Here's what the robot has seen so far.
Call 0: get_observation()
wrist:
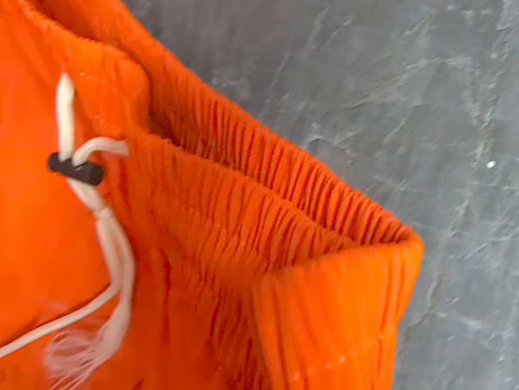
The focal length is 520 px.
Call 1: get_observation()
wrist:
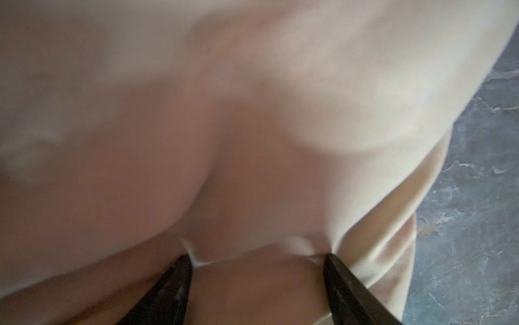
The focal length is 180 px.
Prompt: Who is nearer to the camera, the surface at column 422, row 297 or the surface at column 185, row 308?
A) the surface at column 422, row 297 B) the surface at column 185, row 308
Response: B

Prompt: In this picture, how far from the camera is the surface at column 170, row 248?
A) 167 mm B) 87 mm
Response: B

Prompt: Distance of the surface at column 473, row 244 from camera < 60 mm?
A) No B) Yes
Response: A

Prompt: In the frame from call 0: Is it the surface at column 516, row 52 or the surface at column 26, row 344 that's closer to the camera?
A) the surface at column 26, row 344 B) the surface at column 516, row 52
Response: B

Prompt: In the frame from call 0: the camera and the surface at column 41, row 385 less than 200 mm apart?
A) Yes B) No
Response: B

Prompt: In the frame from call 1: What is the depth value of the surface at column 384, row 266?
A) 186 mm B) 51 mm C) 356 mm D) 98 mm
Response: D

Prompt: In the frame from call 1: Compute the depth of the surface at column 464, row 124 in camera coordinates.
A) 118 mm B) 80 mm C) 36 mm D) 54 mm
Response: A

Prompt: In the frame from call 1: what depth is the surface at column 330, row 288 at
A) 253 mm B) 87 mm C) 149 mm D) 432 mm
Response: B

